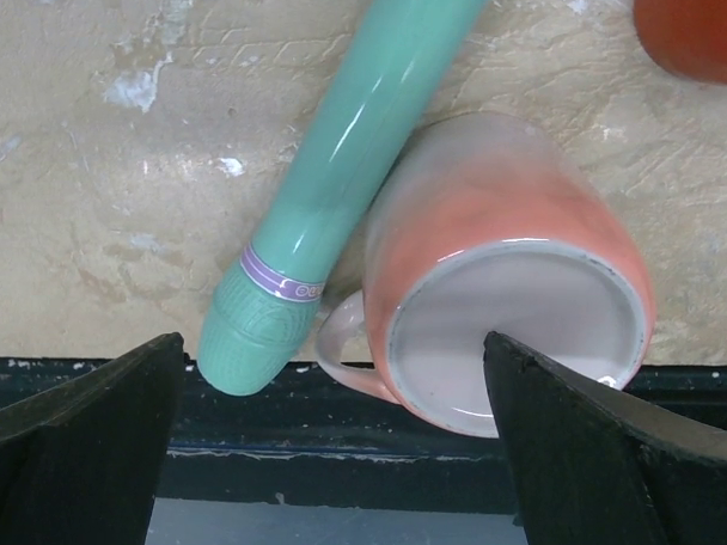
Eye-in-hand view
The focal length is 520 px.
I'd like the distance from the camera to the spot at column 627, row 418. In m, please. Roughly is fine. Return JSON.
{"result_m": 0.09}
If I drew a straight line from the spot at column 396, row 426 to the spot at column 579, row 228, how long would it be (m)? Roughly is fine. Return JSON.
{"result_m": 0.18}
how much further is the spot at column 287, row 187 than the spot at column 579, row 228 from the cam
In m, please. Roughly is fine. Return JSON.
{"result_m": 0.06}
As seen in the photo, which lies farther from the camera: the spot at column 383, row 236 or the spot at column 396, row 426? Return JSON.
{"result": "spot at column 396, row 426"}
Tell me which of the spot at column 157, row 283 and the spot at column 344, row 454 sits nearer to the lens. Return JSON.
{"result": "spot at column 157, row 283"}
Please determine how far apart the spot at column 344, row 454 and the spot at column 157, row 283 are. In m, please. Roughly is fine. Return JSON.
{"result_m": 0.14}
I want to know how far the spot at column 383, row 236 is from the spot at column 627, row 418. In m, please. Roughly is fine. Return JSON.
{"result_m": 0.09}
